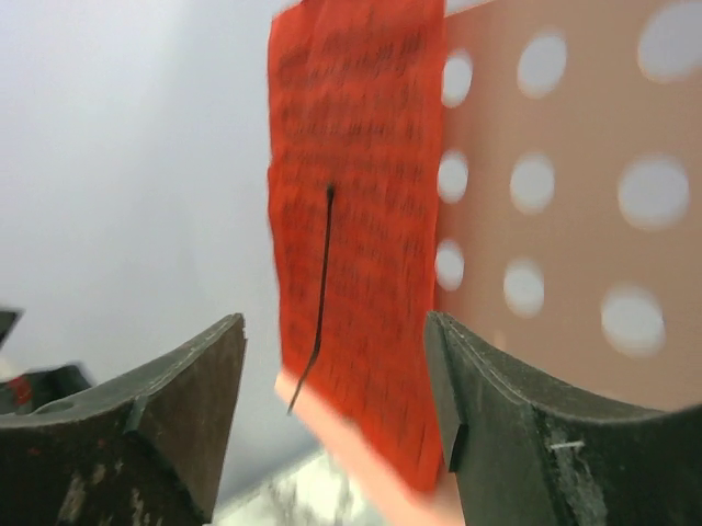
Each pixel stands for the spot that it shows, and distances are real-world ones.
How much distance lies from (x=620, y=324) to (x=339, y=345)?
0.674 ft

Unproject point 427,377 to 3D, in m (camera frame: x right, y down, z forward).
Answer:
(0.039, 0.060, 0.231)

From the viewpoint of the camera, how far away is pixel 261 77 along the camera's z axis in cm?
69.5

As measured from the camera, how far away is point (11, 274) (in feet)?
1.853

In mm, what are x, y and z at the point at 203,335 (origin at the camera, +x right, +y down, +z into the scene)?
(-42, 19, 119)

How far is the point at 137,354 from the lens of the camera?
0.685 m

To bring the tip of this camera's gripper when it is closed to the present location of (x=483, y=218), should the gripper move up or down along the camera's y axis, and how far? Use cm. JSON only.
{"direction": "up", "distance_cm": 4.0}

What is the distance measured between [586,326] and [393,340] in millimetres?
122

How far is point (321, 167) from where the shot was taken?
0.960 feet

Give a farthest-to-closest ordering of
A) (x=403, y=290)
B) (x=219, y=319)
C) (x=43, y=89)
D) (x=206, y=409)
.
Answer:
(x=219, y=319) > (x=43, y=89) > (x=403, y=290) > (x=206, y=409)

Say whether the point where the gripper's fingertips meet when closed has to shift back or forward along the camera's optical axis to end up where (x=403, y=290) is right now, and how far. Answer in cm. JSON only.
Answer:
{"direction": "forward", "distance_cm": 9.2}

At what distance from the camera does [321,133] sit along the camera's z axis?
28.3 centimetres

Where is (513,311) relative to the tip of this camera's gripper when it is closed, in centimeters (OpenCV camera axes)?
(7.2, 0.0, 3.0)

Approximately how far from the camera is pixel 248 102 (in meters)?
0.691

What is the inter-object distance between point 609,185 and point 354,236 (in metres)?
0.161

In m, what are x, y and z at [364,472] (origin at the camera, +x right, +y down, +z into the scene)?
(0.007, 0.138, 0.285)

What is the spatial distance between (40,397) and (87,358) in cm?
37.0

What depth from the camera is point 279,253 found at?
370mm

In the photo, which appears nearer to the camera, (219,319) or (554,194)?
(554,194)

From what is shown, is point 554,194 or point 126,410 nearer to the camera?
point 126,410

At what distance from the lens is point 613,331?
14.3cm

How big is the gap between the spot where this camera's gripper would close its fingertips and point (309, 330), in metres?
0.208

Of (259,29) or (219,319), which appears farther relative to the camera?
(219,319)

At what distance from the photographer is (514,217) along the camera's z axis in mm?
171

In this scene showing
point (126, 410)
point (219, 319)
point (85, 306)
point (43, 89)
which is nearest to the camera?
point (126, 410)

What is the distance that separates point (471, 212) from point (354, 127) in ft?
0.328

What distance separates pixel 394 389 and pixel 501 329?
0.100 metres
